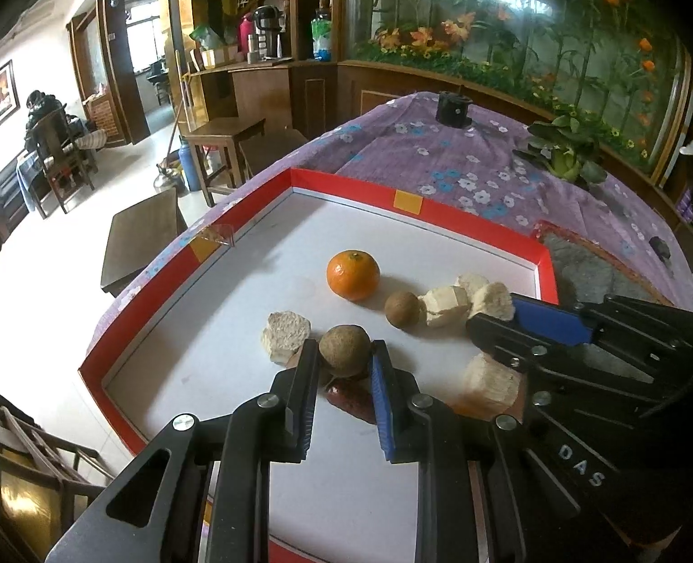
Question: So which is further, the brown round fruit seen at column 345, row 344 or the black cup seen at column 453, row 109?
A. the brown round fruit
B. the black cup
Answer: B.

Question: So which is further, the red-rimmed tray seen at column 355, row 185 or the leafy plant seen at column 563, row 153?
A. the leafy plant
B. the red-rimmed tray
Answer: A.

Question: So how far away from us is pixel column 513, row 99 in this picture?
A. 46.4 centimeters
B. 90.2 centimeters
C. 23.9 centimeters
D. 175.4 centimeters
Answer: B.

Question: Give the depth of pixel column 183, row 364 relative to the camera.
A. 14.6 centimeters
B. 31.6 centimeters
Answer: A.

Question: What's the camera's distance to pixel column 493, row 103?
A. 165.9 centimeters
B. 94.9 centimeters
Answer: B.

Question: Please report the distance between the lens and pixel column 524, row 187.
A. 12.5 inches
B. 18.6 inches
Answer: A.

